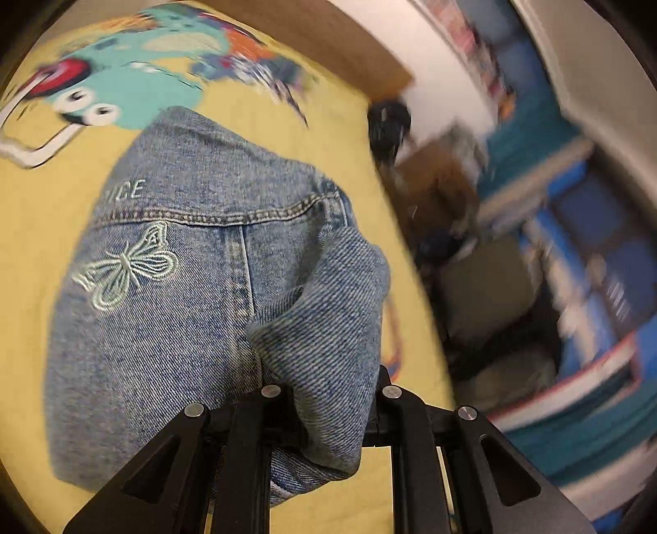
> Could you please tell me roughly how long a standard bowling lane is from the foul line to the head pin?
About 18 metres (60 feet)
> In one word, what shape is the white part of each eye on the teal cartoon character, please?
Round
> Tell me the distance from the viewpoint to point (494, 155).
Point (494, 155) sits about 142.3 centimetres away.
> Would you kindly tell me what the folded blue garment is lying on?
The folded blue garment is lying on a yellow sheet with cartoon prints.
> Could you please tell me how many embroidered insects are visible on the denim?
There is one embroidered insect visible on the denim.
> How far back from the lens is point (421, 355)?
Approximately 50.8 centimetres.
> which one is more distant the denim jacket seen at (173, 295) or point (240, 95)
Point (240, 95) is further away.
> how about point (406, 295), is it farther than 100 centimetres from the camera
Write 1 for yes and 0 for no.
0
